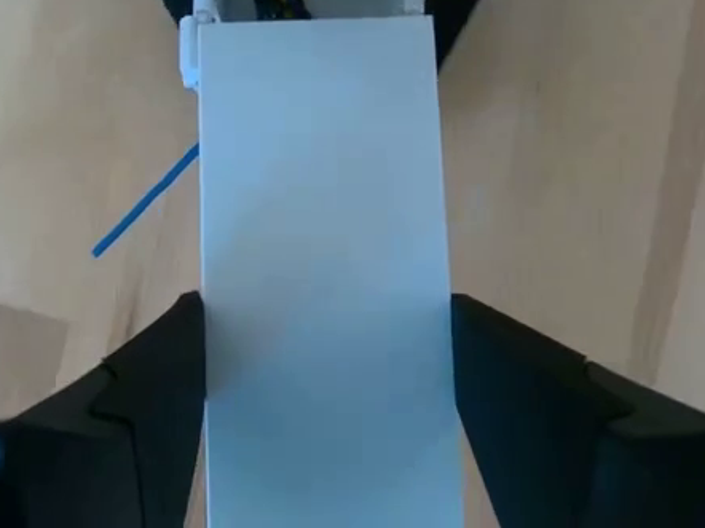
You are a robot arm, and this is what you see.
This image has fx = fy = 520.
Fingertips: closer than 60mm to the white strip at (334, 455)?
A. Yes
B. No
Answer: A
